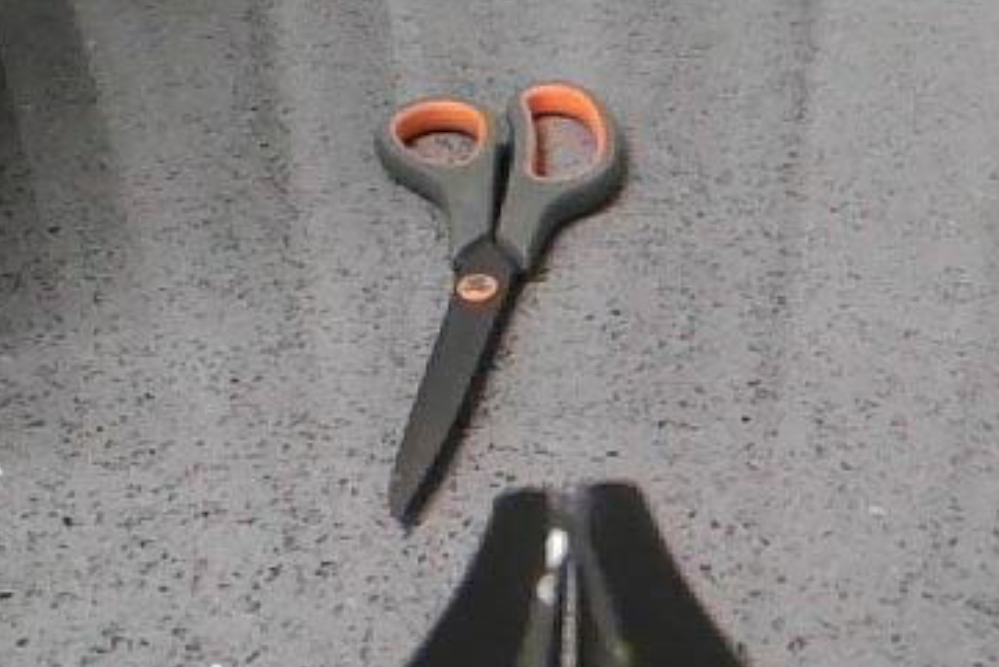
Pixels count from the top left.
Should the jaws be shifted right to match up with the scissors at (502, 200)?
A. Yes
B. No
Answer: B
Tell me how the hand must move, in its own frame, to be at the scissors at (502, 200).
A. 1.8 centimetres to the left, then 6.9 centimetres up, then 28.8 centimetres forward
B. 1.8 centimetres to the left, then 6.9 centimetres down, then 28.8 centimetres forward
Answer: B
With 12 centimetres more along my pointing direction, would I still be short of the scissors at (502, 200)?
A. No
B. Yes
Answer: B
